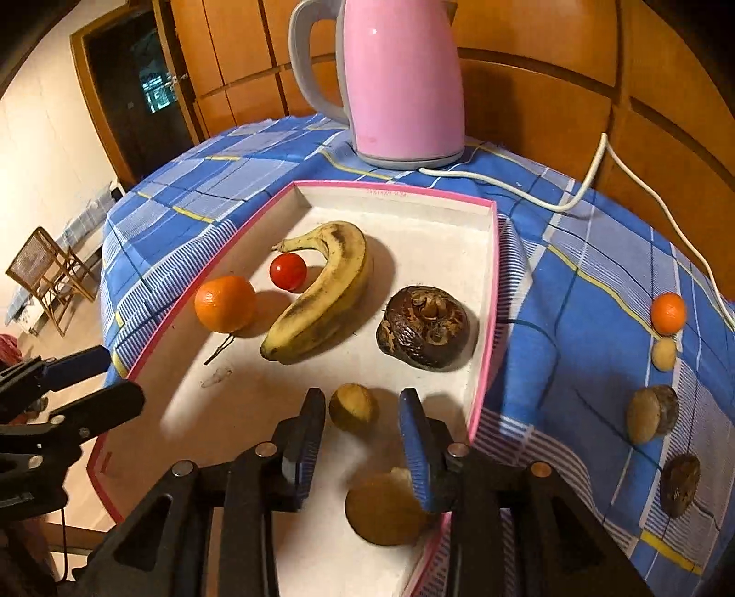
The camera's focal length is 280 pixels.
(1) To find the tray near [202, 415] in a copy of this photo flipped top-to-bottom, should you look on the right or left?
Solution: left
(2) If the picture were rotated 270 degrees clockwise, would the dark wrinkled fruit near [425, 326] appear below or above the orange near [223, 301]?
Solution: above
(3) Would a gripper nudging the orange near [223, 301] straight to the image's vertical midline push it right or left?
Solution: right
